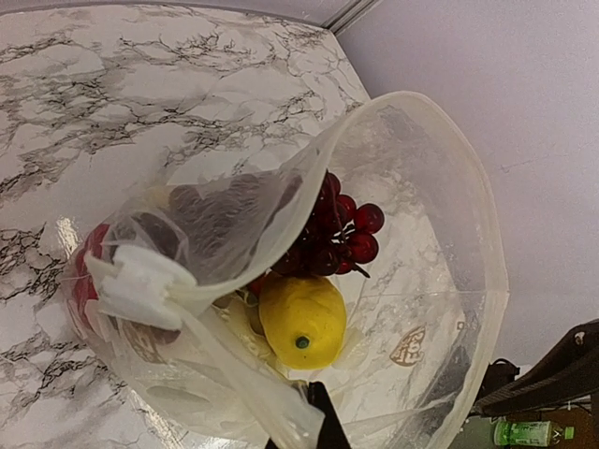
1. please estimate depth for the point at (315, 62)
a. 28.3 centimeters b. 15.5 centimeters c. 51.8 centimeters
c
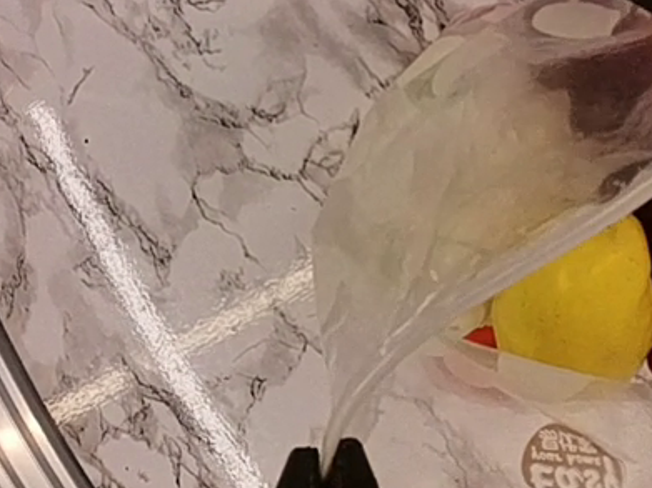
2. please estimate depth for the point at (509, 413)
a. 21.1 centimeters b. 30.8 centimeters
b
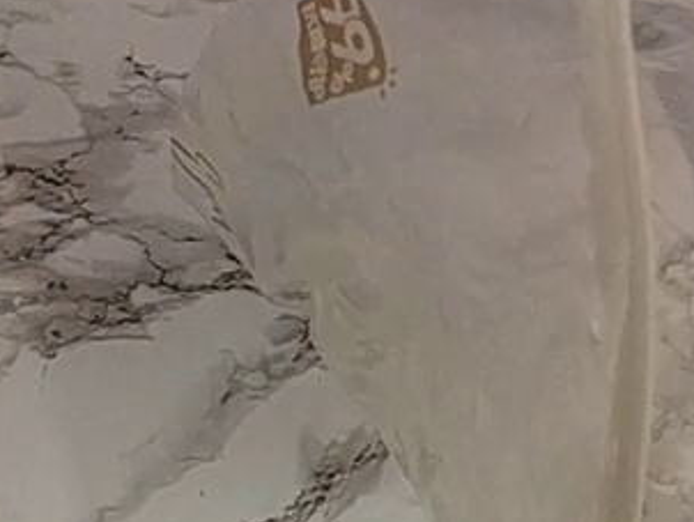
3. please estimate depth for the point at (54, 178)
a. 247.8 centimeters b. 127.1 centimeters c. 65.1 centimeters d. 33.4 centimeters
d
